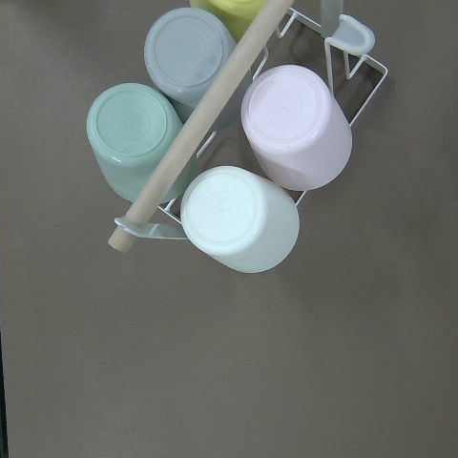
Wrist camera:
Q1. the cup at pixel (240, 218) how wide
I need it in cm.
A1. Approx. 6.0 centimeters

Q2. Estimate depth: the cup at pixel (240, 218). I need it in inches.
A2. Approx. 10.6 inches

